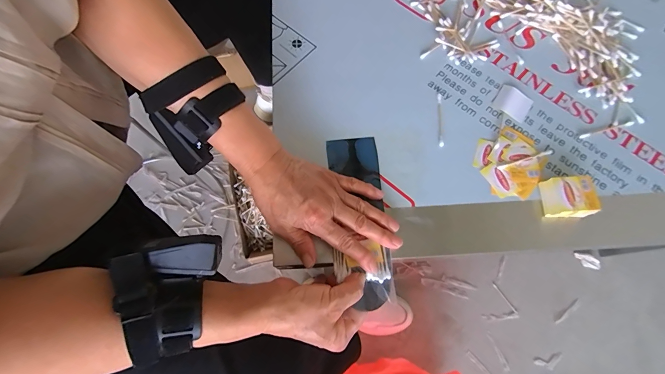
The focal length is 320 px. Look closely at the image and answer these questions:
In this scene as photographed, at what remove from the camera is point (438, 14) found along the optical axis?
1.490 feet

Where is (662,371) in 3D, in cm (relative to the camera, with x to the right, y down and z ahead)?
(73.2, 41.0, 72.1)

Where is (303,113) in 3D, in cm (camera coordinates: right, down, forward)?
(-3.6, -9.2, 41.0)

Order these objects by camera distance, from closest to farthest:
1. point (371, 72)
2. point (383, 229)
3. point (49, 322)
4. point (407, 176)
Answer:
point (49, 322)
point (383, 229)
point (407, 176)
point (371, 72)

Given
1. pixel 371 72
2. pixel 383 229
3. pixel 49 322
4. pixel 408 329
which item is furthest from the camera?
pixel 408 329

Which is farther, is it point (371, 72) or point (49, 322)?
point (371, 72)

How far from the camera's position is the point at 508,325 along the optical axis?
29.82 inches

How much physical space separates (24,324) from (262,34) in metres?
0.469

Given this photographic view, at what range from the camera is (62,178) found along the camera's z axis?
11.10 inches

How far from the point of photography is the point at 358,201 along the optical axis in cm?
35.3

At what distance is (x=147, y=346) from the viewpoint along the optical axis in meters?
0.247

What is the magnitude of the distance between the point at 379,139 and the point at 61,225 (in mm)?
334

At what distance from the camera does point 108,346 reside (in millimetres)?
237

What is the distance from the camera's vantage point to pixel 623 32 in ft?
1.472

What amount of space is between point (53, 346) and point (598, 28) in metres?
0.653

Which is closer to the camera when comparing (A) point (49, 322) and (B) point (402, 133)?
(A) point (49, 322)

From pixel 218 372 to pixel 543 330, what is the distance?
77.1 centimetres

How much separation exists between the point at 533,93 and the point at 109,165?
1.632ft

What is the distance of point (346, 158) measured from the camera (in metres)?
0.390

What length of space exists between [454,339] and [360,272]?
0.544 metres

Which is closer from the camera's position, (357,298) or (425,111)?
(357,298)

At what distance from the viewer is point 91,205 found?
0.314 m

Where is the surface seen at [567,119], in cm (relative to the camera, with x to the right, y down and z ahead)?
(29.4, -8.4, 40.8)
